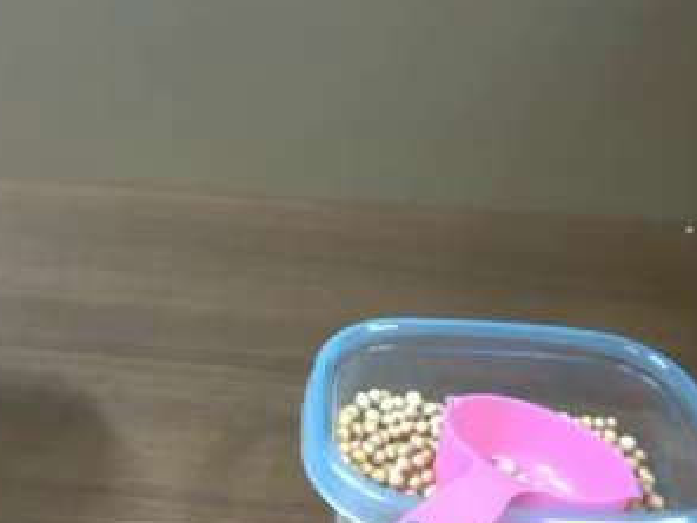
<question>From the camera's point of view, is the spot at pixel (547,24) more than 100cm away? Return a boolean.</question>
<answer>False</answer>
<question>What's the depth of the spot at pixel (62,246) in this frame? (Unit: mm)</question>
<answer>531mm.</answer>
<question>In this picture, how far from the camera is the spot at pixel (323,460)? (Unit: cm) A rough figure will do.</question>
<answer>26cm.</answer>
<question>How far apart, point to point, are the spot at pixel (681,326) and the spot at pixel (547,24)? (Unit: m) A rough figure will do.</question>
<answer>0.24m.</answer>
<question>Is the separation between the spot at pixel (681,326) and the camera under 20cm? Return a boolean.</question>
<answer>False</answer>
